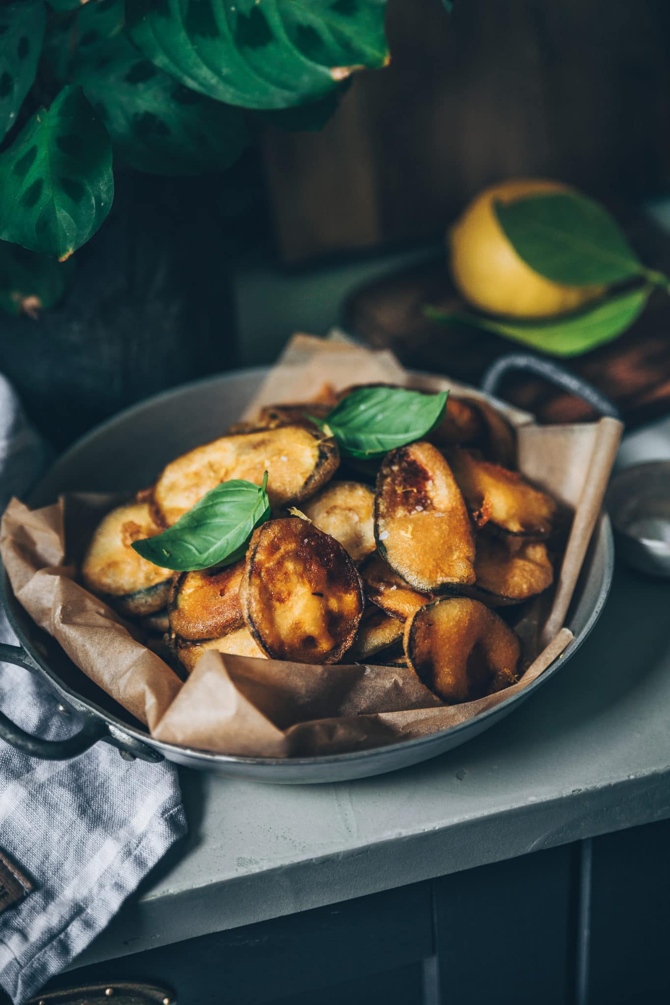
Operator: Would the lemon near (502, 262) make it through a 10 cm-wide passage?
Robot: yes
Operator: Which sits further from the lens, the bowl handle near (550, 377) or the fried zucchini slice near (248, 463)?
Robot: the bowl handle
Operator: From the camera, how far is the patterned maranta leaf near (157, 115)? Use cm. Round it.
Robot: 49 cm
Operator: How far from the patterned maranta leaf near (157, 115) is the green plant leaf near (564, 327)? Use cm. Round it.
Robot: 25 cm
